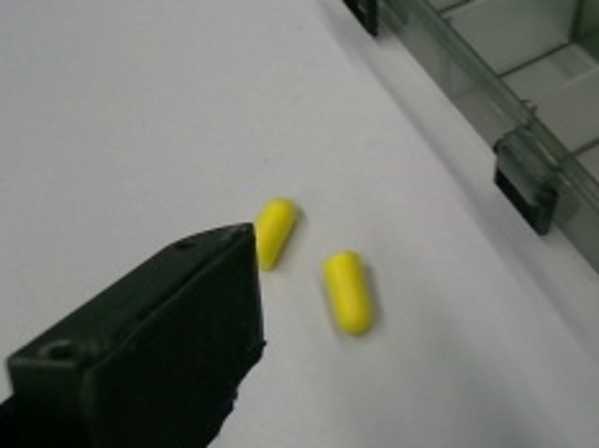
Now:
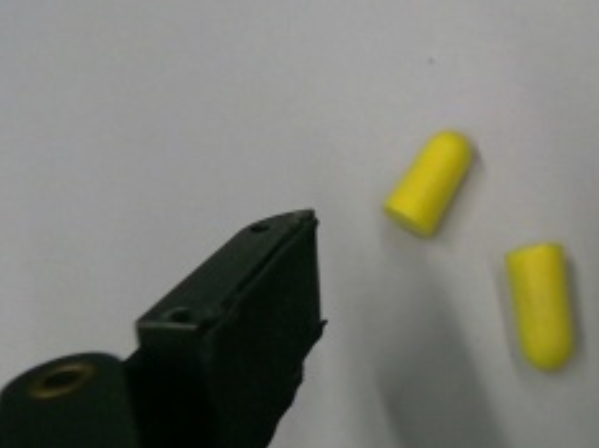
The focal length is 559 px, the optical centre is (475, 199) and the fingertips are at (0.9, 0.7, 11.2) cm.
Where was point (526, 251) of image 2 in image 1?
[332, 258]
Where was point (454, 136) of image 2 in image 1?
[280, 199]
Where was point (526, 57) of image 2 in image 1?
[330, 147]
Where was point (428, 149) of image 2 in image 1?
[263, 211]
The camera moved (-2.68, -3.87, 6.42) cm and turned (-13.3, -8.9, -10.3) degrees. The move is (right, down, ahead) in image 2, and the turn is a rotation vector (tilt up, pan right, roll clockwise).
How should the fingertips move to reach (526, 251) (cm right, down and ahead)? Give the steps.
Same point in image 1: (332, 258)
Lens distortion: small
With the camera's turn undone = (332, 258) rotated by (13.3, 8.9, 10.3) degrees = (424, 110)
Parallax in y = 110 - 251 = -141 px
Pixels from centre = 110 - 199 = -89 px
Depth = (focal length * move down - pixels from centre * move ahead) / parallax = (559 * (-3.87) - (-89) * 6.42) / (-141) = (-2163.33 - (-571.38)) / (-141) = -1591.95 / (-141) = 11.3 cm
Right of the camera = (x - centre x) * depth / focal length = (526 - 475) * 11.3 / 559 = 1.0 cm
Down from the camera = (y - centre y) * depth / focal length = (251 - 199) * 11.3 / 559 = 1.1 cm
Offset = (right, down, depth) - fingertips = (1.0, 1.1, 11.3) - (0.9, 0.7, 11.2) = (0.1, 0.4, 0.1) cm
Would the fingertips close on that exact spot? yes
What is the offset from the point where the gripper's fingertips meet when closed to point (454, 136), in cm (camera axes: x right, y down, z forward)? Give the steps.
Same point in image 1: (280, 199)
Lens distortion: small
With the camera's turn undone = (280, 199) rotated by (13.3, 8.9, 10.3) degrees = (383, 43)
Parallax in y = 43 - 136 = -93 px
Pixels from centre = 43 - 199 = -156 px
Depth = (focal length * move down - pixels from centre * move ahead) / parallax = (559 * (-3.87) - (-156) * 6.42) / (-93) = (-2163.33 - (-1001.52)) / (-93) = -1161.81 / (-93) = 12.5 cm
Right of the camera = (x - centre x) * depth / focal length = (454 - 475) * 12.5 / 559 = -0.5 cm
Down from the camera = (y - centre y) * depth / focal length = (136 - 199) * 12.5 / 559 = -1.4 cm
Offset = (right, down, depth) - fingertips = (-0.5, -1.4, 12.5) - (0.9, 0.7, 11.2) = (-1.4, -2.1, 1.3) cm
Would the fingertips close on that exact spot? no
